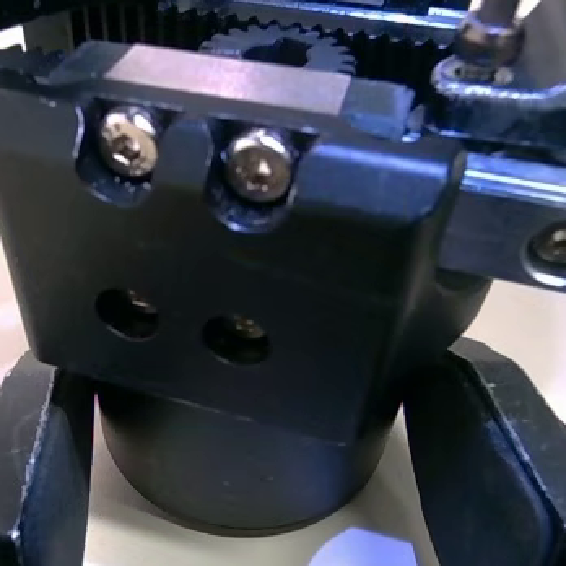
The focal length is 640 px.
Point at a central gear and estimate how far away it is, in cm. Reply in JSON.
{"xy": [295, 47], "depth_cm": 6.6}
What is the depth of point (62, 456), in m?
0.07
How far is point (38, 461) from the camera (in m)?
0.06
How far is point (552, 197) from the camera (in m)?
0.05
